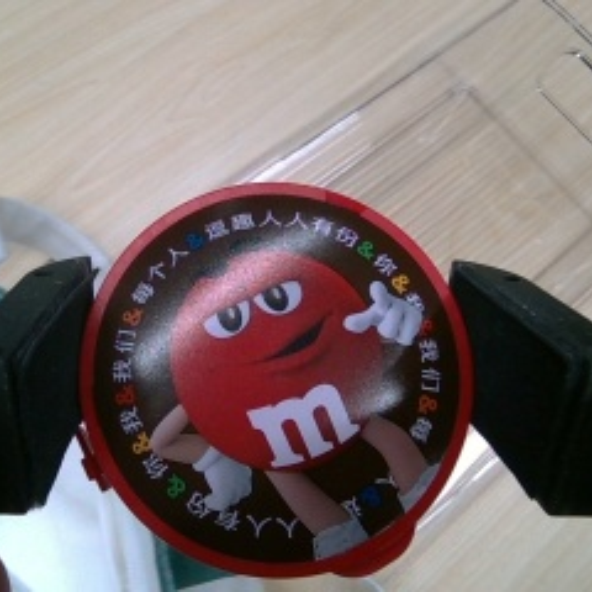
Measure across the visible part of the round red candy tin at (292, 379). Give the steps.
Actual size ~ 5.6 cm
Endpoints: (82, 379), (469, 379)
Size in pixels = 469 - 82 = 387 px
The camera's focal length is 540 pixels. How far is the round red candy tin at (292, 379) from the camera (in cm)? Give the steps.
Distance = focal length * actual size / size in pixels = 540 * 5.6 / 387 = 7.8 cm
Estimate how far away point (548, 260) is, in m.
0.322
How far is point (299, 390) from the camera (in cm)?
7.6
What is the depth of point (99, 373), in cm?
7.8
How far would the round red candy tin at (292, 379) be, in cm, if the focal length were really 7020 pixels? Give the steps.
Distance = focal length * actual size / size in pixels = 7020 * 5.6 / 387 = 101.6 cm
